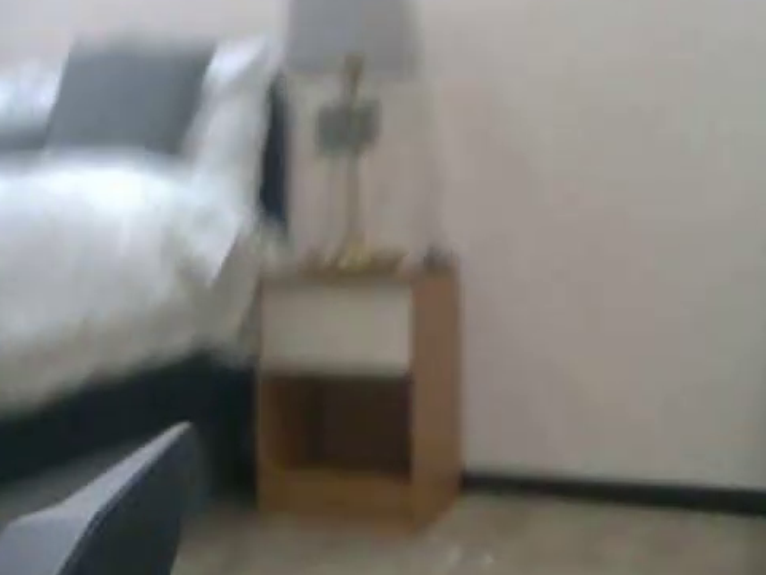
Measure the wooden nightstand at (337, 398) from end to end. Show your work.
Real span ≈ 47.8 cm
Edges: (258, 399), (458, 397)
Apparent span = √((458 − 258)² + (399 − 397)²) = 200 px
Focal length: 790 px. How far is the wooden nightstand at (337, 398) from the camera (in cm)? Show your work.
Distance = focal length × real span ÷ apparent span = 790 × 47.8 ÷ 200 = 188.8 cm
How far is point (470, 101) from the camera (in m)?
1.96
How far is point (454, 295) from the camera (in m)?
1.94
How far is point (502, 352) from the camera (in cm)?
197.2
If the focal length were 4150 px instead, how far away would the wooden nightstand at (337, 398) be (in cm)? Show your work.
Distance = focal length × real span ÷ apparent span = 4150 × 47.8 ÷ 200 = 991.9 cm
